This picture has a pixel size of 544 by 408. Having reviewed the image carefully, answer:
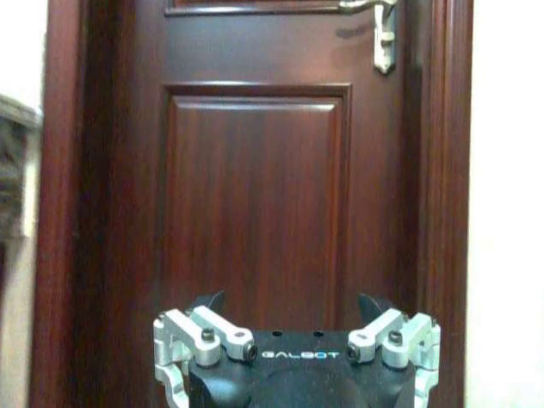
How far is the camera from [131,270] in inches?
26.51

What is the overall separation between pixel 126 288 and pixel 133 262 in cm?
5.1

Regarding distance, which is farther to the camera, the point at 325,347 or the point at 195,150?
the point at 195,150

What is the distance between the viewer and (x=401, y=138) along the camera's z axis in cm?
59.3

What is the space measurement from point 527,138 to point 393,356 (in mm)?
549

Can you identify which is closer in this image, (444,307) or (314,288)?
(444,307)

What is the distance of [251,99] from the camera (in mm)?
650

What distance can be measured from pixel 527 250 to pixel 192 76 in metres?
0.720

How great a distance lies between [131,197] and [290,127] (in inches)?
15.75

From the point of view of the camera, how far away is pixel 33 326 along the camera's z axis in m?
0.560

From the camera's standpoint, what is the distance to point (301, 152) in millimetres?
632

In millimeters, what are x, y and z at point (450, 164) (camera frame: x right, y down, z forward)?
(309, -51, 477)

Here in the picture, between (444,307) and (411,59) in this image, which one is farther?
(411,59)

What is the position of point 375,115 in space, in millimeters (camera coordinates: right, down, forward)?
(227, -145, 609)

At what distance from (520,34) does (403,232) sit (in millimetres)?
328

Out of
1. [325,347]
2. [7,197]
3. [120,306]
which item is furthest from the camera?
[120,306]

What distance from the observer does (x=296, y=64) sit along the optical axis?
25.15 inches

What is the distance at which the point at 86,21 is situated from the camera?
1.960 ft

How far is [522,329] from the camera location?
46.8cm

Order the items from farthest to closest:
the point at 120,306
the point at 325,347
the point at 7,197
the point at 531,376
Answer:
1. the point at 120,306
2. the point at 7,197
3. the point at 531,376
4. the point at 325,347

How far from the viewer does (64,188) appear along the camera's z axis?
57.3 centimetres

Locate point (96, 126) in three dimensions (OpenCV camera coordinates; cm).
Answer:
(-39.2, -12.9, 63.3)

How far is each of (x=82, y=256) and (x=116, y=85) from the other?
309 mm
